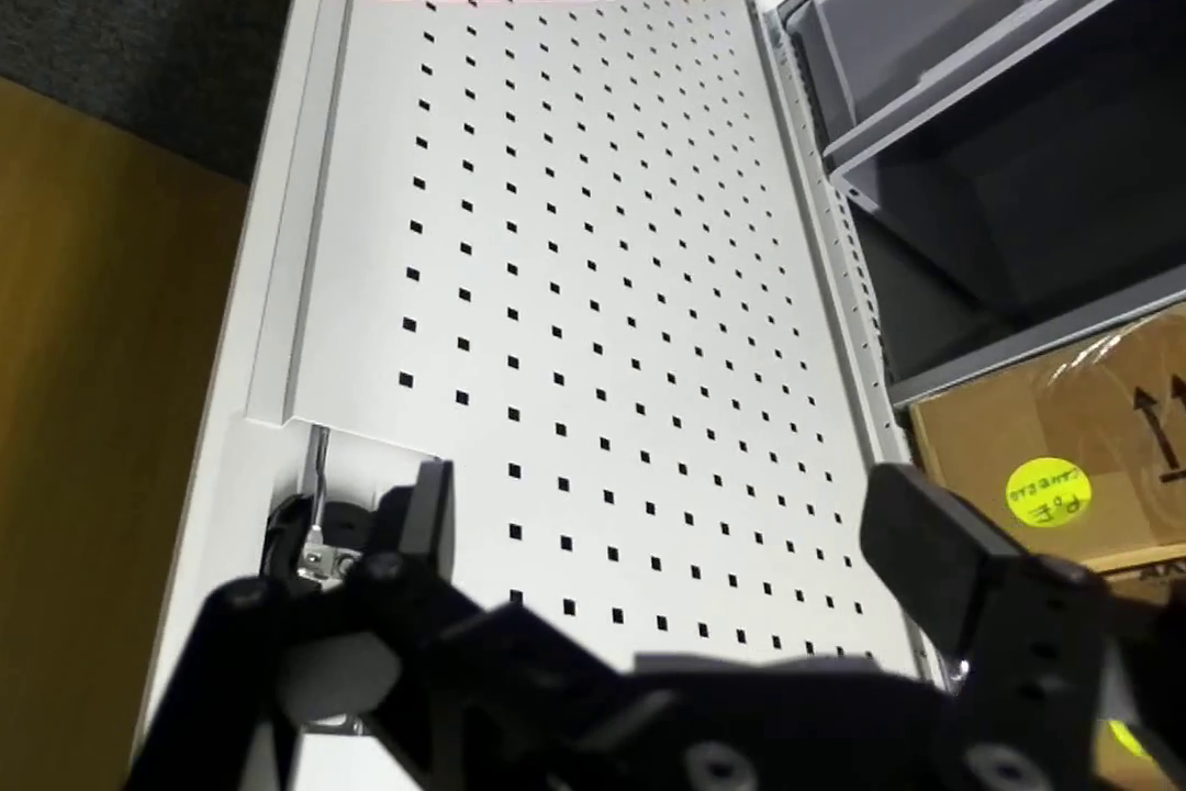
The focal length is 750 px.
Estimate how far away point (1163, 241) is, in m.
1.13
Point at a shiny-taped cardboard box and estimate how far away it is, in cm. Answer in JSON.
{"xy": [1107, 430], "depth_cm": 64.4}
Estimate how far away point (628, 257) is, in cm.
60.7
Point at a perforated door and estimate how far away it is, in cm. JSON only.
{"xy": [585, 330], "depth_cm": 53.9}
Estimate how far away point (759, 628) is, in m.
0.52
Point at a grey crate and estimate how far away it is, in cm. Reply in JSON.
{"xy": [959, 91], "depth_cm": 83.4}
